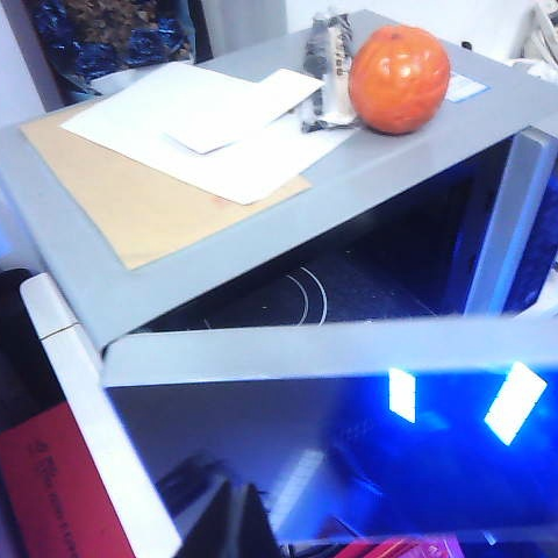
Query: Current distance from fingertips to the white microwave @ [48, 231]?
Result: 12.5 inches.
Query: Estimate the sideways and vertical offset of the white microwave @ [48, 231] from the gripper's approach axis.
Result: Left by 6.2 inches, then down by 2.6 inches.
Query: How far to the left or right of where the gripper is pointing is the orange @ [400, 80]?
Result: Right by 3.5 inches.
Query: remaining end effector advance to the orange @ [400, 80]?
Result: 13.9 inches.
